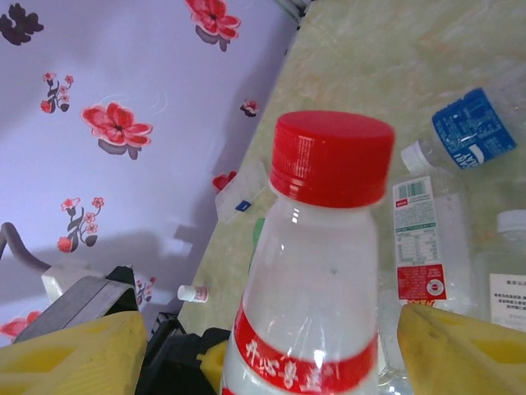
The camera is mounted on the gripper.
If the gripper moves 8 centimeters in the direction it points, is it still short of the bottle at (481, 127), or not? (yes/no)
yes
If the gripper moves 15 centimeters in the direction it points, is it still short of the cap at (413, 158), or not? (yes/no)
yes
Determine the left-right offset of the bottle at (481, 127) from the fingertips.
right: 182 millimeters
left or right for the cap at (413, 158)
right
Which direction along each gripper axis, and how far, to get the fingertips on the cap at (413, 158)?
right: 149 millimeters; down: 27 millimeters; forward: 241 millimeters
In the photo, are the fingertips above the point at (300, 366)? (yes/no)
yes
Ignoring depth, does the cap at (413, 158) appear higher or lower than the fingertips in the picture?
higher
